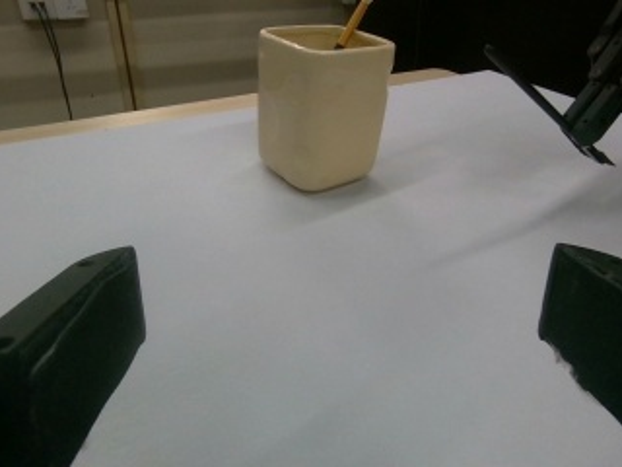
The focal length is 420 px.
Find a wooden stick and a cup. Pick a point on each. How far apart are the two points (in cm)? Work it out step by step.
Wooden stick: at (354, 20), depth ≈ 33.0 cm
Cup: at (323, 84), depth ≈ 28.3 cm
Difference in the image plane ≈ 7.3 cm
Depth difference = 33.0 - 28.3 = 4.7 cm
Distance = sqrt(difference in the image plane^2 + depth difference^2) = sqrt(7.3^2 + 4.7^2) = 8.7 cm
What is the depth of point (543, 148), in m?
0.444
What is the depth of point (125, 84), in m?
1.393
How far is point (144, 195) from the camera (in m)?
0.326
